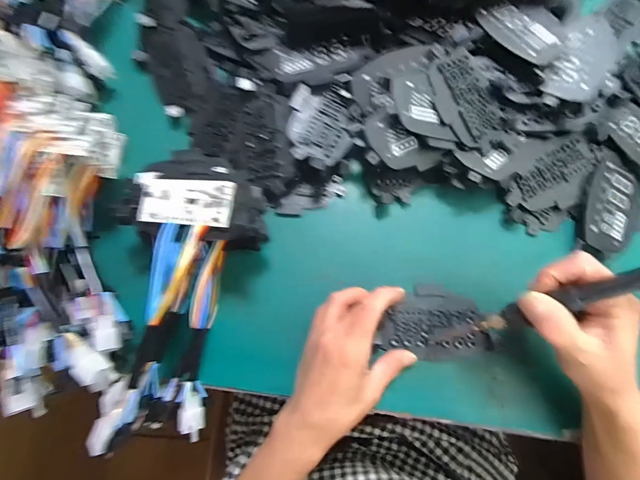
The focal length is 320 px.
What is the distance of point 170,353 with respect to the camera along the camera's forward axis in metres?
0.30

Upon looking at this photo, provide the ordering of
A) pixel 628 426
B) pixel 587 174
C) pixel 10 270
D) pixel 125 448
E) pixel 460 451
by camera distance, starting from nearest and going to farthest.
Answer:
pixel 628 426, pixel 10 270, pixel 587 174, pixel 460 451, pixel 125 448

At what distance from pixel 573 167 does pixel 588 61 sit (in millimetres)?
104

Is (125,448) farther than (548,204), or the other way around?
(125,448)

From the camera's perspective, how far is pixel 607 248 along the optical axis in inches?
12.00

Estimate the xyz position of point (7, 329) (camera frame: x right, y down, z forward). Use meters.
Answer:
(-0.252, 0.072, 0.270)

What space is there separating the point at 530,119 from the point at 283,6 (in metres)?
0.29

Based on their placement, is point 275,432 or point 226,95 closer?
point 275,432

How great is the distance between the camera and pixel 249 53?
359 millimetres

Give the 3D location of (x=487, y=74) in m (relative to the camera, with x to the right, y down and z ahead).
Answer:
(0.168, -0.165, 0.318)

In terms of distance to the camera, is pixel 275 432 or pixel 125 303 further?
pixel 125 303

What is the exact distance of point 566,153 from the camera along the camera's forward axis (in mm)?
322

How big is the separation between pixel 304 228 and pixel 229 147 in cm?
11.5

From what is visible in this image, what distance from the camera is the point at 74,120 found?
10.98 inches

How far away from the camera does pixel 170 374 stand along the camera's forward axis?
0.976 ft

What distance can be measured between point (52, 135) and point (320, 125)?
23.2 centimetres

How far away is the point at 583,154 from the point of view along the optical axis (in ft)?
1.05

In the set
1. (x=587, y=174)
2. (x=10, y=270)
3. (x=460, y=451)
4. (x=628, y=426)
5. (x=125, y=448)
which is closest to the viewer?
(x=628, y=426)

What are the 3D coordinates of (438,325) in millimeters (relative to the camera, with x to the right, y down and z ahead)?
(113, 81, 301)

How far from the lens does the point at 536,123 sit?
317mm

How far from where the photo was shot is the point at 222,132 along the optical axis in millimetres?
352

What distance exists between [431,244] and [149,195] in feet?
0.86

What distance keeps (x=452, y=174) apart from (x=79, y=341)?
0.37 meters
